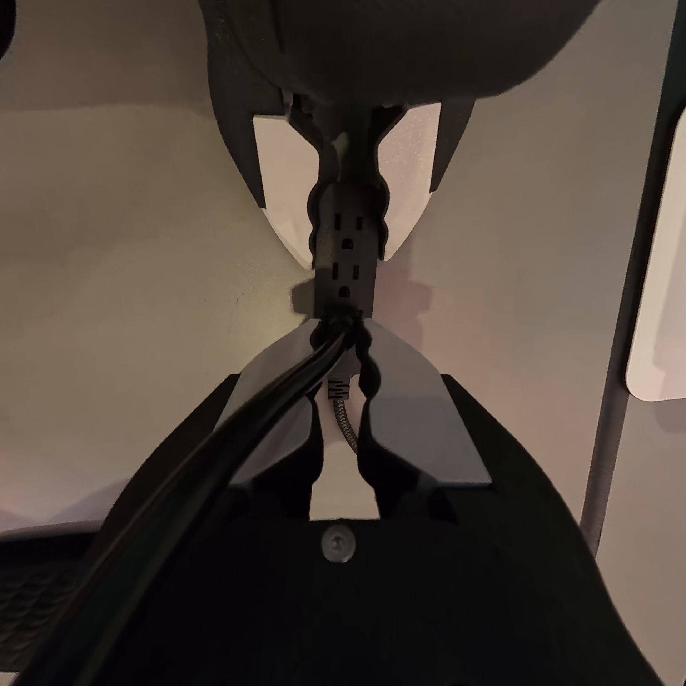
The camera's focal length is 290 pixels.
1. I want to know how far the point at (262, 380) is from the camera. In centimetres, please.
It's roughly 9.4 cm from the lens.
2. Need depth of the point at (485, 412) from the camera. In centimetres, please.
8.2 cm.
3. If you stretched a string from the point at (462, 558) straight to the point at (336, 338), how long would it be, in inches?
Close to 3.3 in.
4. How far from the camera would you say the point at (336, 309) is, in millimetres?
It's about 185 mm away.
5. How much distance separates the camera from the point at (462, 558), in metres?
Looks like 0.048 m.
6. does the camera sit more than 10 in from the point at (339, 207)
No.
